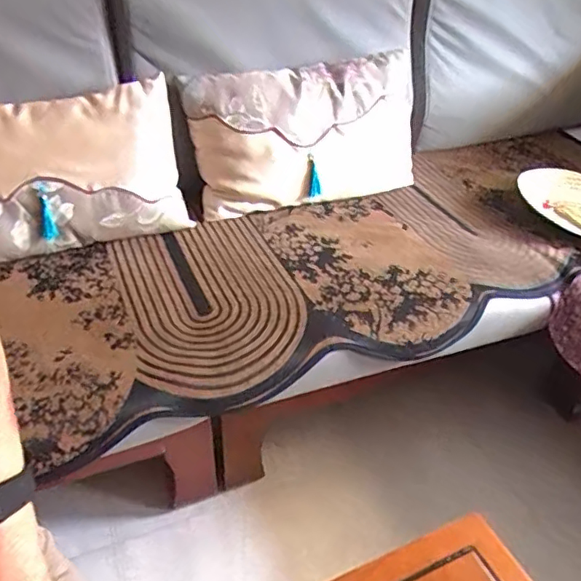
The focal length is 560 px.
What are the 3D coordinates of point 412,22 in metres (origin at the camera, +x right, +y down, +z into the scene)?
(0.276, -0.605, 1.260)

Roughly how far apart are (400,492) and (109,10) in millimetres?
1151

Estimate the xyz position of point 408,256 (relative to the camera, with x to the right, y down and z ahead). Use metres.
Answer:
(0.238, -0.068, 1.128)

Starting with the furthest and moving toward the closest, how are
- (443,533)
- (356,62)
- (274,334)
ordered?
(356,62) → (274,334) → (443,533)

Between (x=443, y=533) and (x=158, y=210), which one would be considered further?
(x=158, y=210)

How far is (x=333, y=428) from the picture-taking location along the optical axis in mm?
1280

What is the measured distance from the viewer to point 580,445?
1.18m

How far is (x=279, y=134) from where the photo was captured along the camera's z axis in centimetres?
116.7

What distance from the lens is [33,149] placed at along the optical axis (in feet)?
3.35

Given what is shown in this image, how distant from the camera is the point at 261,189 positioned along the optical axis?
47.31 inches

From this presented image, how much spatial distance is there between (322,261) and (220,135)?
340 mm

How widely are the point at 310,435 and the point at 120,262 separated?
1.854 feet

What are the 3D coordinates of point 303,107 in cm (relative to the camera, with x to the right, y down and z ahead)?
(2.7, -39.1, 119.1)

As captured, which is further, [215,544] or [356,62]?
[356,62]

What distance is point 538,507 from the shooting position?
45.55 inches

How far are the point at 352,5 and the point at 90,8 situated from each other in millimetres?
571

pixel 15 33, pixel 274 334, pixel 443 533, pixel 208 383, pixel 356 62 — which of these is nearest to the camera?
pixel 443 533

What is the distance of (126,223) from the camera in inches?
43.25

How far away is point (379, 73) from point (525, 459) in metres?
0.89

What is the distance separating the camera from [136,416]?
82.1 cm

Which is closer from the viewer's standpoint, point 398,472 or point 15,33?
point 15,33

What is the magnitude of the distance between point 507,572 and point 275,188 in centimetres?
89.3

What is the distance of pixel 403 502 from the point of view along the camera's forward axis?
1.20m
